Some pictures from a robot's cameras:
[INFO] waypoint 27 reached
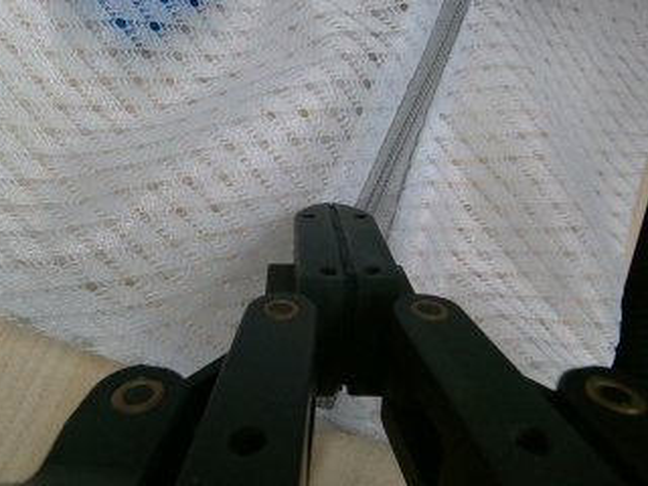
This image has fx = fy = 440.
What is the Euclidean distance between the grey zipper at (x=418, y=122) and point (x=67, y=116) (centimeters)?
Around 8.6 cm
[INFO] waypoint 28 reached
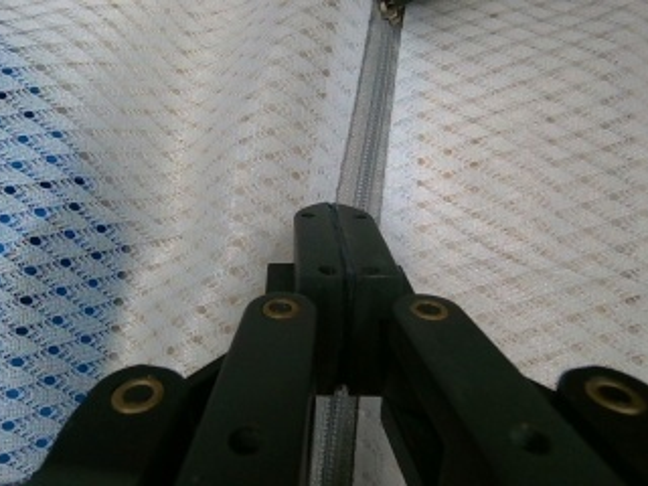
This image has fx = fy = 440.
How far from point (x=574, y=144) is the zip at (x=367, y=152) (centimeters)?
Around 5.6 cm
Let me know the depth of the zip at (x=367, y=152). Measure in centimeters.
Around 11.9 cm
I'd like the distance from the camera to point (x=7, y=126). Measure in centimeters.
Around 9.7 cm
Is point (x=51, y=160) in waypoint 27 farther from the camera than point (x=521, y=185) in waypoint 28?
No
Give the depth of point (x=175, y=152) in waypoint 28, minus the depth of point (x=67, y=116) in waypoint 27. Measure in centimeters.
2.4 cm
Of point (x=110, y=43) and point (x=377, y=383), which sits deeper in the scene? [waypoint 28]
Point (x=110, y=43)
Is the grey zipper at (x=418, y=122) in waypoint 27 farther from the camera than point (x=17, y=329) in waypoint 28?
Yes
